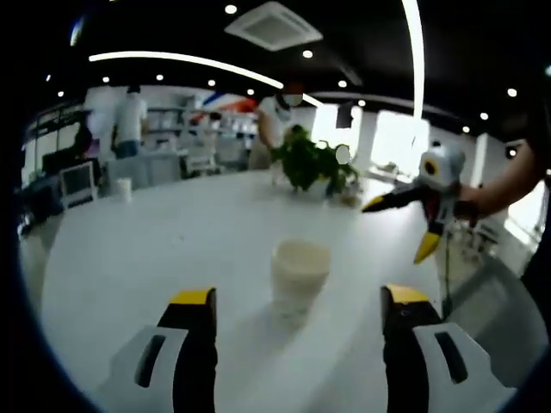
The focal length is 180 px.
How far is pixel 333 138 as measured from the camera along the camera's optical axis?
17.094 ft

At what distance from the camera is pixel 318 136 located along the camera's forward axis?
17.904 feet

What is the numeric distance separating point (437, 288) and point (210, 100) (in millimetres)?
5718

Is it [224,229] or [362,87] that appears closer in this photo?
[224,229]

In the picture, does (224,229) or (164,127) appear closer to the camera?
(224,229)

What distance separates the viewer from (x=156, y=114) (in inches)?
119.23

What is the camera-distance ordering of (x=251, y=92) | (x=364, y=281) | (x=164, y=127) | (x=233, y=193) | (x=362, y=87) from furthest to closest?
(x=251, y=92) → (x=362, y=87) → (x=164, y=127) → (x=233, y=193) → (x=364, y=281)

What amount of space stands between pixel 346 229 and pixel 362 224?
3.76 inches

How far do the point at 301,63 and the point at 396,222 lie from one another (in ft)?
13.120

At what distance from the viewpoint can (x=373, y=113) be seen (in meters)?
4.443

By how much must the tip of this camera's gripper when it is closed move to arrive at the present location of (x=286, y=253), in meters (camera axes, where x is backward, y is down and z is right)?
(-0.115, 0.005, -0.009)

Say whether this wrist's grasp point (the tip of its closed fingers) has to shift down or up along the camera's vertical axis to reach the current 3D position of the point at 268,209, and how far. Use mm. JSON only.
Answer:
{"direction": "up", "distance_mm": 57}

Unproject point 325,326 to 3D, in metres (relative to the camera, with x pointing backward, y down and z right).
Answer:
(-0.238, 0.176, 0.046)

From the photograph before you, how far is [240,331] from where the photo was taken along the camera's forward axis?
210mm

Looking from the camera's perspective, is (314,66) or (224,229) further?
(314,66)

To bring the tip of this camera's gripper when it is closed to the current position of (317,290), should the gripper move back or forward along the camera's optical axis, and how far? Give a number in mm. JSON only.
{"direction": "forward", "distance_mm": 86}

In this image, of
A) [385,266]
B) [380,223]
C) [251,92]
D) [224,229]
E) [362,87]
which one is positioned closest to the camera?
[385,266]

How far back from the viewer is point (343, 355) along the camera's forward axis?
18.8cm

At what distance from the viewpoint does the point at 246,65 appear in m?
3.185

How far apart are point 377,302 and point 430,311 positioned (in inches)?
10.86

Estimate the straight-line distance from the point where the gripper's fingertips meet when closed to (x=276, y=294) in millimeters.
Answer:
121

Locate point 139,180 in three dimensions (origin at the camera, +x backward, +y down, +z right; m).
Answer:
(-0.680, -0.159, -0.795)

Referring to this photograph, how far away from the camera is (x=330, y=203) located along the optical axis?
2.690 ft

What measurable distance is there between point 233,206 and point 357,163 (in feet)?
16.529

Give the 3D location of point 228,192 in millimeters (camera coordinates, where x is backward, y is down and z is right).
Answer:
(-774, -84, -293)

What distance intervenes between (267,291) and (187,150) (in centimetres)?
268.6

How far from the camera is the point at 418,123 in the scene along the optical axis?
12.318 ft
